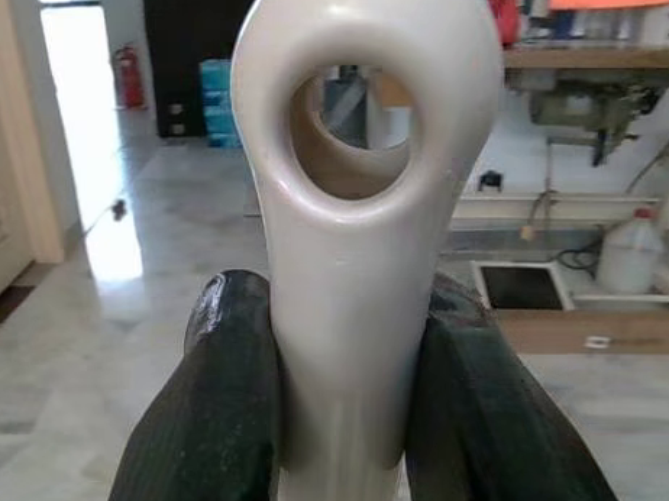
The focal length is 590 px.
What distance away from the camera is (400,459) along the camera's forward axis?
0.094 meters

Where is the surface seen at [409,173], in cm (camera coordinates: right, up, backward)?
(0.8, 0.8, -6.6)

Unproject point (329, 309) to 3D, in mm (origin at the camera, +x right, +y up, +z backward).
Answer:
(-1, -7, -71)

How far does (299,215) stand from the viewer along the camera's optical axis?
0.068m

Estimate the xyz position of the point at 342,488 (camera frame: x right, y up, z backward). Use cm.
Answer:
(0.1, -3.5, -8.6)

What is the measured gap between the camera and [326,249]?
0.068 m

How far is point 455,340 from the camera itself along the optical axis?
0.261 feet

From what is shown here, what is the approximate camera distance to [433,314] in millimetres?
87

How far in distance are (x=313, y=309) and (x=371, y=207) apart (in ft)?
0.048

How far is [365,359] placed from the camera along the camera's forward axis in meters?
0.074

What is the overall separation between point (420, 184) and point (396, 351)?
23 millimetres

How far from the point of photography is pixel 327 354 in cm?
7.3

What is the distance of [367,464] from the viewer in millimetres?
86

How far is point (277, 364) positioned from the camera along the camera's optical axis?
75mm

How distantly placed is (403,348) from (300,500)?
0.030 m
